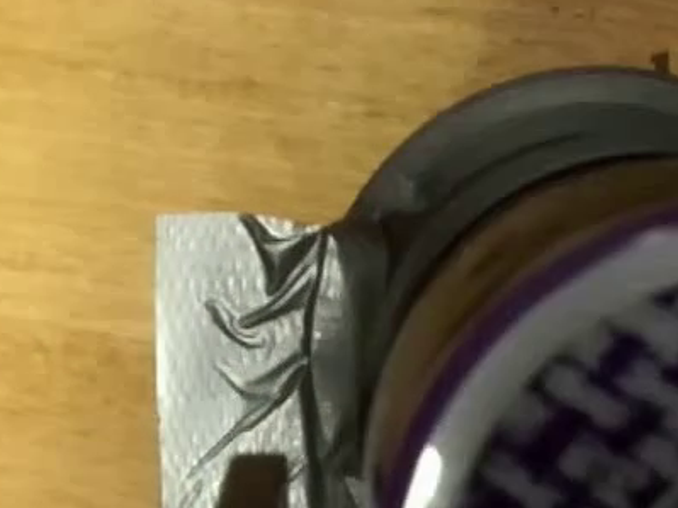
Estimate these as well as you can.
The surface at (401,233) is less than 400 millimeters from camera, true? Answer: yes
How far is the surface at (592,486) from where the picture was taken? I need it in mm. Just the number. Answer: 102
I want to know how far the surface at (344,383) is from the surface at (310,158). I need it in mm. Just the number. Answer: 43
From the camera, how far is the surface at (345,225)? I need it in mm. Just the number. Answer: 236
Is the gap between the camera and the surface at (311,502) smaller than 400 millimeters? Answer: yes
